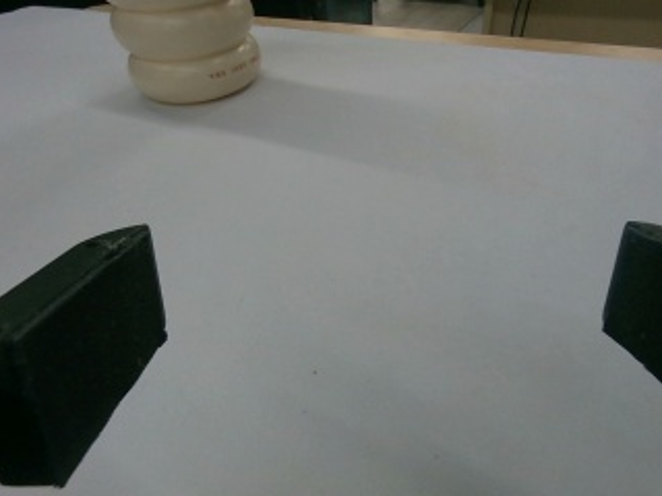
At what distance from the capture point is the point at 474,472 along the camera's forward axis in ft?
0.418

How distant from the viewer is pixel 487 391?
0.147 metres

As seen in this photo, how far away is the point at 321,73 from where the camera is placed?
0.377 meters

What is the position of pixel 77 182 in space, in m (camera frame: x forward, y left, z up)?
(0.275, 0.152, 0.039)

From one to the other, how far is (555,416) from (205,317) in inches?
5.21

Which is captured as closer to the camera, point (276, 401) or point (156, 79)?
point (276, 401)

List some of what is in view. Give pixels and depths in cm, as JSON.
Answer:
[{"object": "cup", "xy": [187, 50], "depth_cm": 32.0}]

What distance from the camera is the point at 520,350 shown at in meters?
0.157

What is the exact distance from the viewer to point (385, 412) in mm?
145

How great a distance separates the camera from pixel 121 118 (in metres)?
0.341

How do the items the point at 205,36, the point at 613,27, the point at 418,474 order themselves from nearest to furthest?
the point at 418,474
the point at 205,36
the point at 613,27

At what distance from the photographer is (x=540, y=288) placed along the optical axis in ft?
0.584

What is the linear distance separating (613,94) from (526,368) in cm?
25.2

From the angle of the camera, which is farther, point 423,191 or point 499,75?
point 499,75

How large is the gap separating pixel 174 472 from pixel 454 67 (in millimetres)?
350

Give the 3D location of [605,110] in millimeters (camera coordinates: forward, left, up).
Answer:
(287, -181, 91)

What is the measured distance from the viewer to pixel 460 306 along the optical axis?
0.577 ft

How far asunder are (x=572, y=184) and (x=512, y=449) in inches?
5.97
